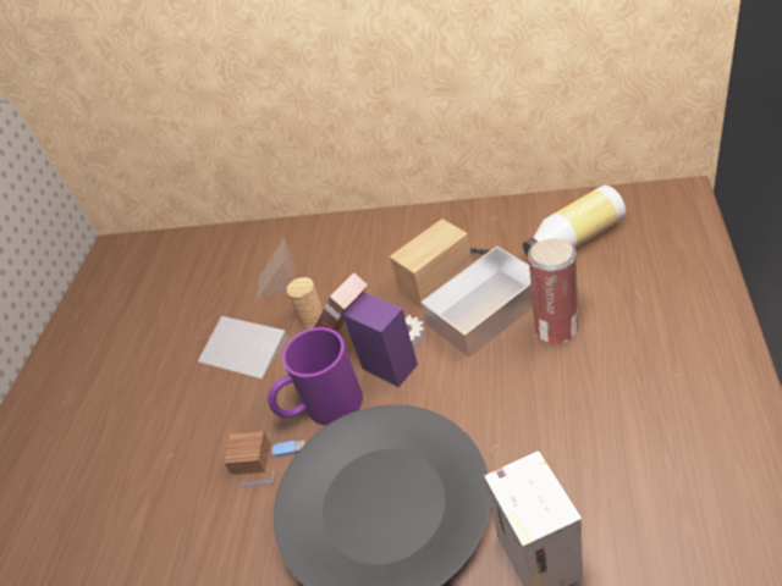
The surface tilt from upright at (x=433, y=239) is 90°.
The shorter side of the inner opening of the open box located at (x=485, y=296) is 8.0 cm.
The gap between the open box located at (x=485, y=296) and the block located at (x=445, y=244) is 2.2 cm.
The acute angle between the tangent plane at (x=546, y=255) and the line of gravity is 90°.
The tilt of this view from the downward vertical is 46°.
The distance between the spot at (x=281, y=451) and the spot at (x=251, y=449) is 3.6 cm.
